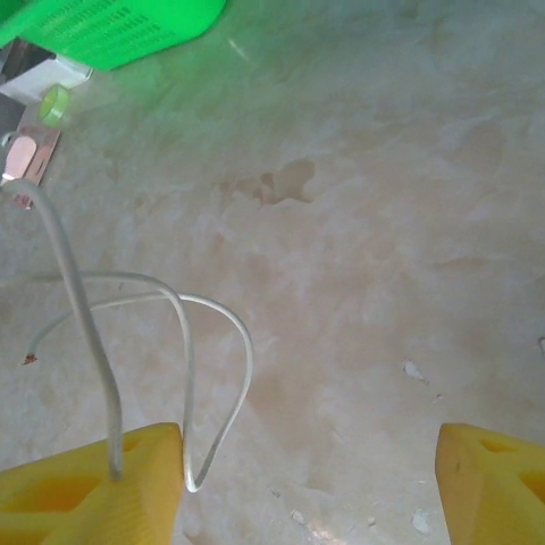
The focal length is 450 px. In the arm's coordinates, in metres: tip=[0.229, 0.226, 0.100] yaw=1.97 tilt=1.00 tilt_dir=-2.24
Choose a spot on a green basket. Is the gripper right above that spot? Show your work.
Green basket: at (105, 34)
Going straight down, the gripper lands at: (458, 447)
Error right in the picture ≈ -0.225 m
Error up in the picture ≈ 0.312 m
Picture right, in the arm's axes = (cos(yaw), sin(yaw)) = (cos(1.97), sin(1.97)) = (-0.389, 0.921)
Picture up, in the arm's axes = (-sin(yaw), cos(yaw)) = (-0.921, -0.389)
Move = error right × picture right + error up × picture up = -0.225 × (-0.389, 0.921) + 0.312 × (-0.921, -0.389) = (-0.200, -0.329) m
Target = tip + move = (0.229, 0.226) + (-0.200, -0.329) = (0.029, -0.103) m
Length of the move = √((-0.200)² + (-0.329)²) = 0.385 m
Lined up (within 0.02 m)? 0.385 ≥ 0.02, so no
